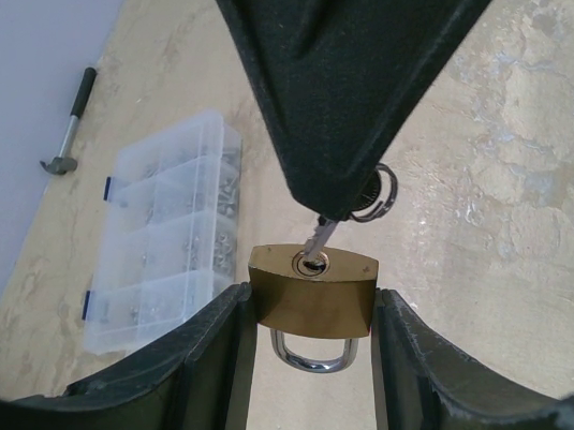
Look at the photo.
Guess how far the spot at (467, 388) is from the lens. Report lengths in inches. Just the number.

2.7

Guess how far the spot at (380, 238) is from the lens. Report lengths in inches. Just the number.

12.8

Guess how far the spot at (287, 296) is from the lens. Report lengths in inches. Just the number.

5.2

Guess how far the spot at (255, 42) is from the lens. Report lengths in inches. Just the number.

3.4

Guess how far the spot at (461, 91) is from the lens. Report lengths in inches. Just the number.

12.9

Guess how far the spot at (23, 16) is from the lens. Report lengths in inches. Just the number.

24.9

